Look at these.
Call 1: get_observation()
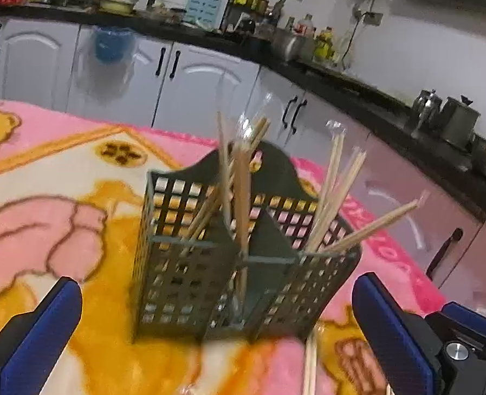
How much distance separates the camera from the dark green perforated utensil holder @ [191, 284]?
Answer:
Approximately 9.1 in.
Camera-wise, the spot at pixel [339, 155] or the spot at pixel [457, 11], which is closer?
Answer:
The spot at pixel [339, 155].
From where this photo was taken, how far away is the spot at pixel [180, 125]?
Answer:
Approximately 58.6 in.
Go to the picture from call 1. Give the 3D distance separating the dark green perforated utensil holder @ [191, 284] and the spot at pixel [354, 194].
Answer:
Approximately 26.0 in.
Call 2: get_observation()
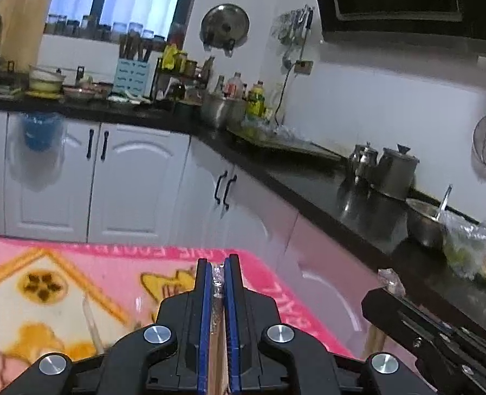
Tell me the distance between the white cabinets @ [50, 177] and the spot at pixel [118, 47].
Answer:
Approximately 34.6 in.
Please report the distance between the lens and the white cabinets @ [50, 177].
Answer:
Approximately 49.4 in.
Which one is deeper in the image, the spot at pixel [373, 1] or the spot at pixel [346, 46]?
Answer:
The spot at pixel [346, 46].
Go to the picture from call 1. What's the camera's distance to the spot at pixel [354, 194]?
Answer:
Approximately 31.8 in.
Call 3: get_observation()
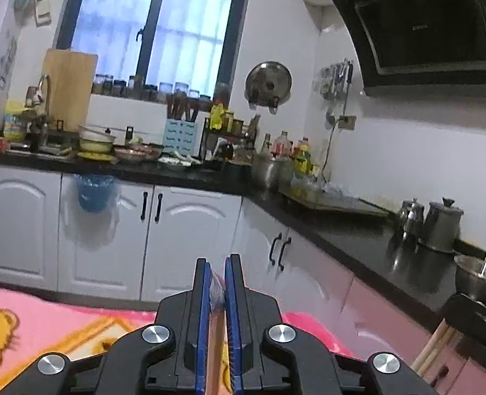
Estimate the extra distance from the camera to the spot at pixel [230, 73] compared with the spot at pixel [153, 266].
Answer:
Approximately 19.0 in.
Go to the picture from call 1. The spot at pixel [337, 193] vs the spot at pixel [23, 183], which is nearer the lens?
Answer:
The spot at pixel [337, 193].
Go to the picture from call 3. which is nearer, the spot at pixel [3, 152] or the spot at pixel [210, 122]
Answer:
The spot at pixel [3, 152].
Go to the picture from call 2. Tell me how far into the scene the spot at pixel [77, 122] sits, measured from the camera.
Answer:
Approximately 48.2 in.
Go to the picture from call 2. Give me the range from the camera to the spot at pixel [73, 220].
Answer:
Approximately 54.5 in.
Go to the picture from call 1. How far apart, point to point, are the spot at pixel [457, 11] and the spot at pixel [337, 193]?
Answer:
Approximately 52.5 in.
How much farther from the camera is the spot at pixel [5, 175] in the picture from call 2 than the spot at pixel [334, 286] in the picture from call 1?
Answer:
34.3 in.
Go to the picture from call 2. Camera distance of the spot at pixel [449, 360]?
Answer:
Approximately 4.2 in.
